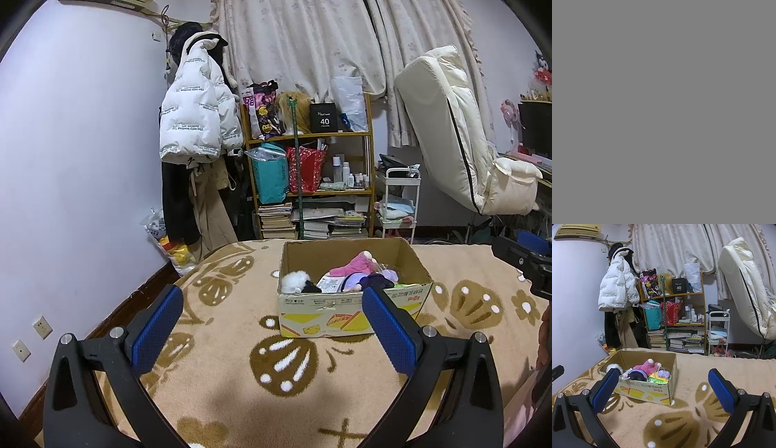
Operator: So how far is the beige blanket near (241, 389) from point (168, 176), in centimeters? Answer in JSON.
Robot: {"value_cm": 105.4}
Operator: Tell me if the cluttered wooden shelf near (367, 186) is nearer to the camera than 300 cm. Answer in JSON.
Robot: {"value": true}
Operator: The white puffer jacket near (194, 114) vs the beige blanket near (241, 389), which is nearer the lens? Answer in JSON.
Robot: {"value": "beige blanket"}
Operator: Distance of the white puffer jacket near (194, 114) relative to the cluttered wooden shelf near (367, 186), in centimeters? Answer in JSON.
Robot: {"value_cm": 97.9}
Operator: Which is at less depth: point (168, 176) or the open cardboard box near (352, 311)? Answer in JSON.
Robot: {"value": "open cardboard box near (352, 311)"}
Operator: I want the depth gap: how far behind point (392, 256) is point (347, 189), in centimeters? Answer in JSON.
Robot: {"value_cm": 75.1}
Operator: Say the depth of point (353, 262). Use centimeters. Answer in JSON.
Robot: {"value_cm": 36.6}
